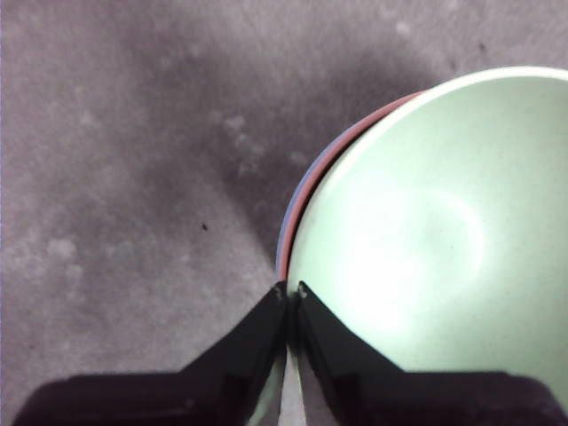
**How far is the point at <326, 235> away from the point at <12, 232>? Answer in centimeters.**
Around 20.0 centimeters, point to point.

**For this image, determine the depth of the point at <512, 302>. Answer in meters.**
Somewhere near 0.170 meters.

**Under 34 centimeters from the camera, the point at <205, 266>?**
Yep

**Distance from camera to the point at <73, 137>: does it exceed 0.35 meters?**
Nope

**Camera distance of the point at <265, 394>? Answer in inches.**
It's 3.5 inches away.

